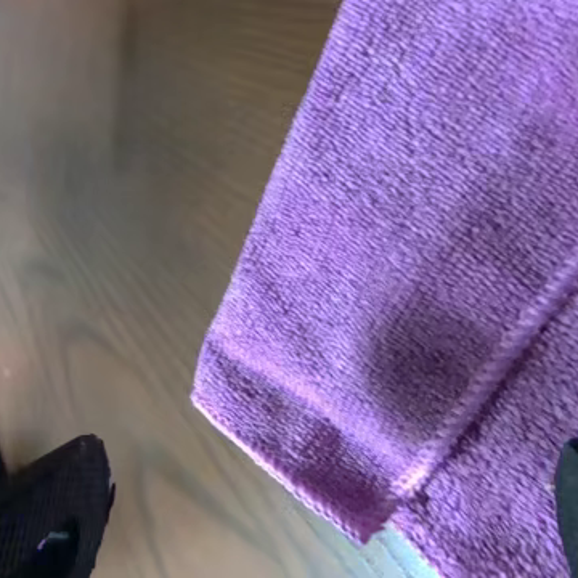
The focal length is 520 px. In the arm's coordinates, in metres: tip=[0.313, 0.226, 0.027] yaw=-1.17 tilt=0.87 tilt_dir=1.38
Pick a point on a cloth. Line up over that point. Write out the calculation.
Cloth: at (541, 270)
Going straight down, the gripper lands at: (427, 443)
Offset right in the picture: about 0.026 m
Offset up in the picture: about 0.039 m
Picture right, in the arm's axes = (cos(yaw), sin(yaw)) = (cos(-1.17), sin(-1.17)) = (0.390, -0.921)
Picture up, in the arm's axes = (-sin(yaw), cos(yaw)) = (0.921, 0.390)
Move = offset right * picture right + offset up * picture up = 0.026 * (0.390, -0.921) + 0.039 * (0.921, 0.390) = (0.046, -0.009) m
Target = tip + move = (0.313, 0.226) + (0.046, -0.009) = (0.359, 0.217) m
Length of the move = sqrt(0.046^2 + (-0.009)^2) = 0.047 m
Lined up already (within 0.02 m)? 0.047 >= 0.02, so no
